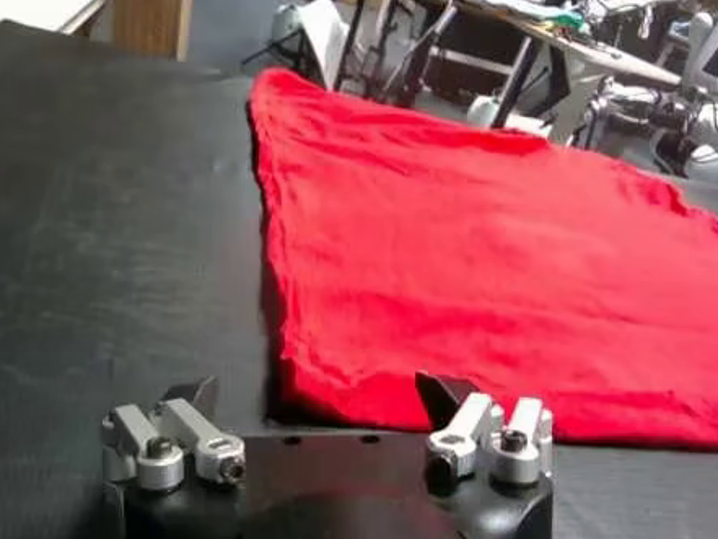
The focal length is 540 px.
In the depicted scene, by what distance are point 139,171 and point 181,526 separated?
28.4 cm

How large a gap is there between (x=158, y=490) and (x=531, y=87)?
3.275m

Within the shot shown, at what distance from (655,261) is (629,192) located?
152 millimetres

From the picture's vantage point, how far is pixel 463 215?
1.476 ft

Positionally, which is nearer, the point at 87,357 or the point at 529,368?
the point at 87,357

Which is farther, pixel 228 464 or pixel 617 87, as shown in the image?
pixel 617 87

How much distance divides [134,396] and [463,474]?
135 mm

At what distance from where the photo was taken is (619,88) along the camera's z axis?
6.923 ft

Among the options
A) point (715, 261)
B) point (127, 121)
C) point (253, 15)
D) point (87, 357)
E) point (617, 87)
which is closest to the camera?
point (87, 357)

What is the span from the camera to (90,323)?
239 millimetres

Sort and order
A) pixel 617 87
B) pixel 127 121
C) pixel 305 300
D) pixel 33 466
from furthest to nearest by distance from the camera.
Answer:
pixel 617 87, pixel 127 121, pixel 305 300, pixel 33 466

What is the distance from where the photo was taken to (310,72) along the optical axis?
3.264m

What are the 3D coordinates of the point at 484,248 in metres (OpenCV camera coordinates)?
(0.093, -0.016, 0.418)

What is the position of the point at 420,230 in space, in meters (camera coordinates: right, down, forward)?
(0.045, -0.030, 0.413)

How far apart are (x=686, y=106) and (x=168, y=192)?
1.714 meters

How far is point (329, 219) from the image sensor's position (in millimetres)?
384

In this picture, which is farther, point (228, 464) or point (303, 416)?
point (303, 416)

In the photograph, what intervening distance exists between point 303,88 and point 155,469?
1.598ft

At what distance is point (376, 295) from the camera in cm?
32.3

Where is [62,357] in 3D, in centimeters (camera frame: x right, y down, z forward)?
(-12.9, 3.8, 21.9)

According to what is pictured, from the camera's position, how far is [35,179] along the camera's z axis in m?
0.314

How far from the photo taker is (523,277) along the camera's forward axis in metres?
0.403

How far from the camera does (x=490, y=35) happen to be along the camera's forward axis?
3.742 meters
